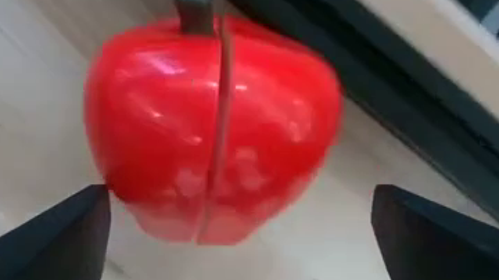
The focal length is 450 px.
left-right and up-down from the tool axis to the red apple @ column 211, row 129: left by 1.1 cm, up by 2.2 cm
camera range to the red apple @ column 211, row 129: 9.5 cm
